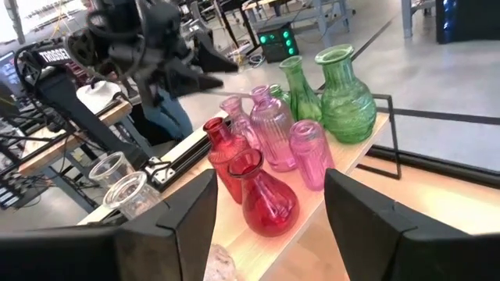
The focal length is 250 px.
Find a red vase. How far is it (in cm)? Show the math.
Position in the image: (271, 207)
Edge pixels: (231, 161), (288, 230)
Apparent size = sqrt((288 - 231)**2 + (230 - 161)**2) = 89 px
Actual size ~ 10.6 cm
Distance from the camera = focal length * actual size / apparent size = 250 * 10.6 / 89 = 29.8 cm
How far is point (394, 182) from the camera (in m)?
0.464
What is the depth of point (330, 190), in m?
0.105
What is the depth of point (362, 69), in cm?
260.0
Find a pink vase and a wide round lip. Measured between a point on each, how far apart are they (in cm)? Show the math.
Pink vase: pixel (309, 147), depth ~ 30.5 cm
Wide round lip: pixel (339, 51), depth ~ 32.7 cm
Gap across the image ~ 13.0 cm
Depth gap = 32.7 - 30.5 = 2.2 cm
Straight-line distance = sqrt(gap across the image**2 + depth gap**2) = sqrt(13.0**2 + 2.2**2) = 13.2 cm
